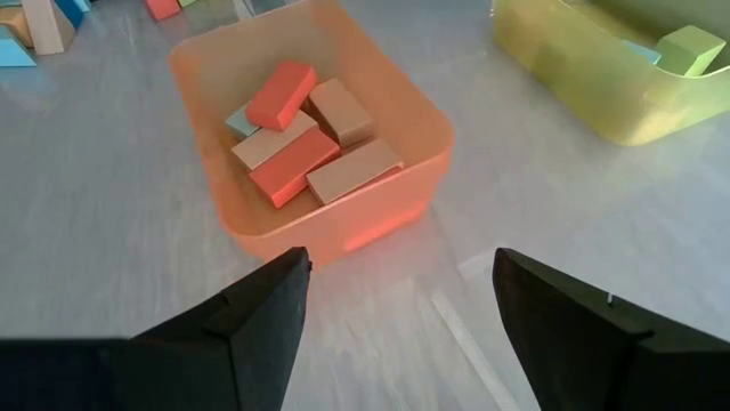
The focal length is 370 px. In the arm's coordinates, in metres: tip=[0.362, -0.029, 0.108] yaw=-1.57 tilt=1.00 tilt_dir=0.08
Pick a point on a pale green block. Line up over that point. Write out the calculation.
Pale green block: at (690, 47)
Where the gripper would land: (409, 362)
Error right in the picture ≈ 0.219 m
Error up in the picture ≈ 0.205 m
Picture right, in the arm's axes = (cos(yaw), sin(yaw)) = (cos(-1.57), sin(-1.57)) = (0.001, -1.000)
Picture up, in the arm's axes = (-sin(yaw), cos(yaw)) = (1.000, 0.001)
Move = error right * picture right + error up * picture up = 0.219 * (0.001, -1.000) + 0.205 * (1.000, 0.001) = (0.205, -0.219) m
New position = tip + move = (0.362, -0.029) + (0.205, -0.219) = (0.567, -0.248) m
Distance to move = sqrt(0.205^2 + (-0.219)^2) = 0.300 m
Lined up to begin with (within 0.02 m)? 0.300 >= 0.02, so no
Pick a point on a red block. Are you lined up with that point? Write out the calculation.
Red block: at (275, 104)
Where the gripper would land: (409, 362)
Error right in the picture ≈ -0.085 m
Error up in the picture ≈ 0.168 m
Picture right, in the arm's axes = (cos(yaw), sin(yaw)) = (cos(-1.57), sin(-1.57)) = (0.001, -1.000)
Picture up, in the arm's axes = (-sin(yaw), cos(yaw)) = (1.000, 0.001)
Move = error right * picture right + error up * picture up = -0.085 * (0.001, -1.000) + 0.168 * (1.000, 0.001) = (0.168, 0.085) m
New position = tip + move = (0.362, -0.029) + (0.168, 0.085) = (0.530, 0.056) m
Distance to move = sqrt(0.168^2 + 0.085^2) = 0.188 m
Lined up (within 0.02 m)? 0.188 >= 0.02, so no
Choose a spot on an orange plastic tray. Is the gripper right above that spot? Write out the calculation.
Orange plastic tray: at (224, 62)
Where the gripper would land: (409, 362)
Error right in the picture ≈ -0.124 m
Error up in the picture ≈ 0.200 m
Picture right, in the arm's axes = (cos(yaw), sin(yaw)) = (cos(-1.57), sin(-1.57)) = (0.001, -1.000)
Picture up, in the arm's axes = (-sin(yaw), cos(yaw)) = (1.000, 0.001)
Move = error right * picture right + error up * picture up = -0.124 * (0.001, -1.000) + 0.200 * (1.000, 0.001) = (0.200, 0.124) m
New position = tip + move = (0.362, -0.029) + (0.200, 0.124) = (0.562, 0.095) m
Distance to move = sqrt(0.200^2 + 0.124^2) = 0.235 m
Lined up (within 0.02 m)? 0.235 >= 0.02, so no
